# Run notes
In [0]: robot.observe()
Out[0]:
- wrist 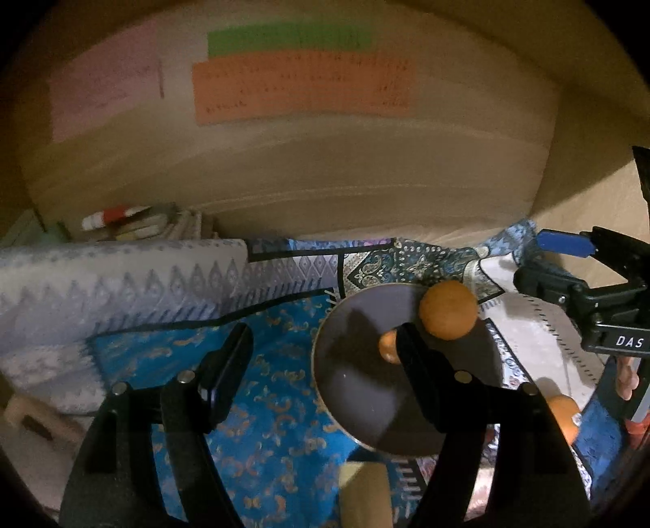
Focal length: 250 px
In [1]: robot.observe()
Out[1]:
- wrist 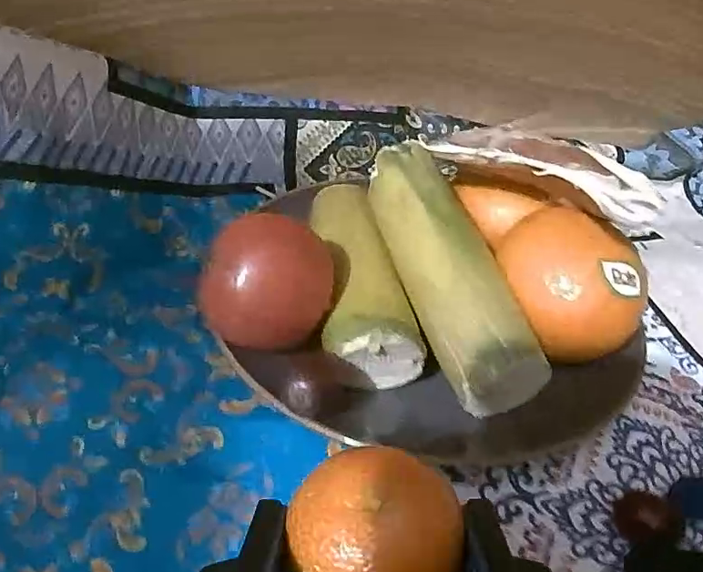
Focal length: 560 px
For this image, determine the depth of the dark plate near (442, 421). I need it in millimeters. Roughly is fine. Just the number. 195
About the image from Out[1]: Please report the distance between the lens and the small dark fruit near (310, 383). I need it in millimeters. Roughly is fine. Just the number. 192
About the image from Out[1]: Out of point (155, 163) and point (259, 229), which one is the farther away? point (155, 163)
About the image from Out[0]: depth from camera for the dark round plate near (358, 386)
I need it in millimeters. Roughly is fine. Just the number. 203
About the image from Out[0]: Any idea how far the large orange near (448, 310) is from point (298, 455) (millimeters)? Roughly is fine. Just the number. 189
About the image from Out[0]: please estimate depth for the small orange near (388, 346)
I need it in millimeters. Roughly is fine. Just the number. 207
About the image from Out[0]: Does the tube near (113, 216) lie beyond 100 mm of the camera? yes
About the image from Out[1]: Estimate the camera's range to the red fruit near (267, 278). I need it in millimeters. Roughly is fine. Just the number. 184
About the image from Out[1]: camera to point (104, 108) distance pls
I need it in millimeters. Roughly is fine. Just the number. 232
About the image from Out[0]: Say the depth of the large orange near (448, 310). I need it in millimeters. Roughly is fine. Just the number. 218
